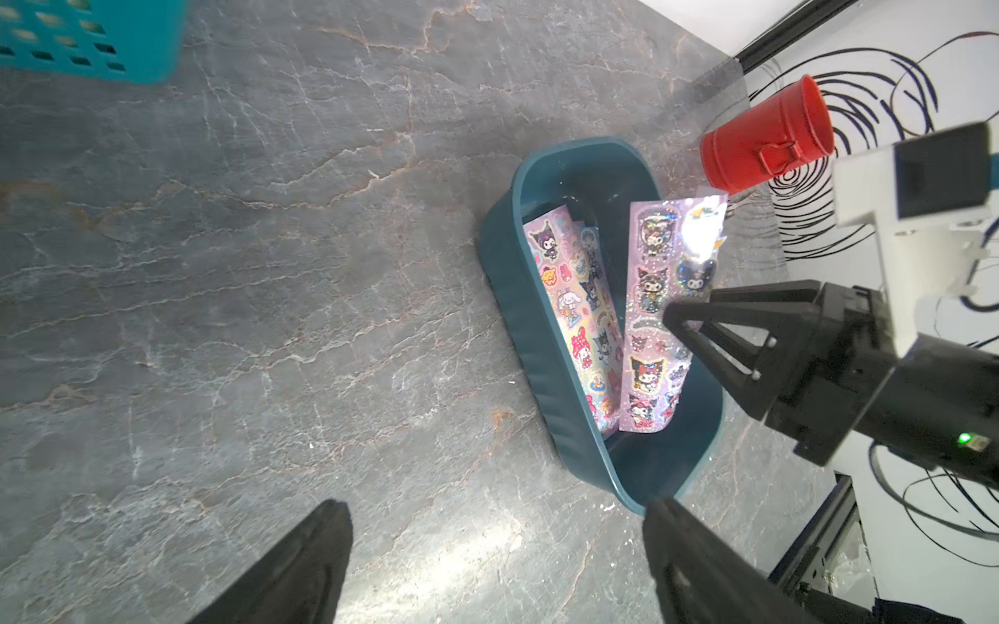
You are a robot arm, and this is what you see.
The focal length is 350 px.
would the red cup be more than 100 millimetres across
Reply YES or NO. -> NO.
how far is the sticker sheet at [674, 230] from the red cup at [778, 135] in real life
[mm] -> 333 millimetres.
